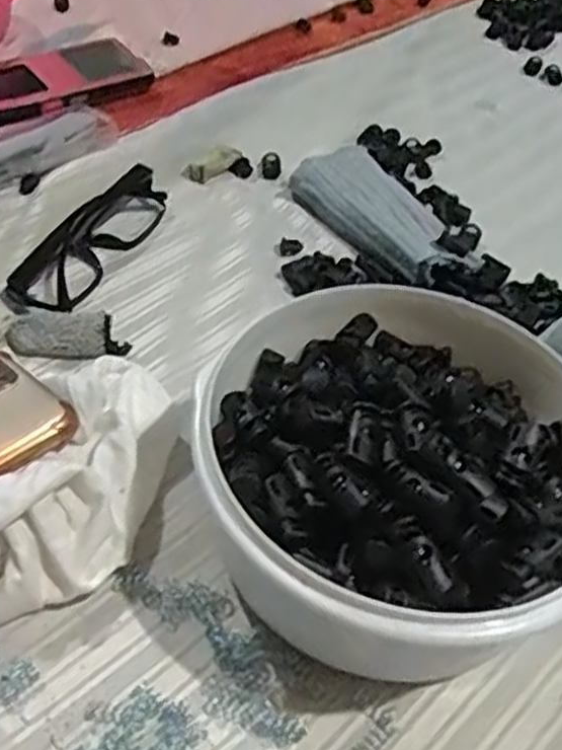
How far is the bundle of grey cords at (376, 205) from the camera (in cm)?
49.6
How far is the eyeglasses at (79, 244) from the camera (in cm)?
46.5
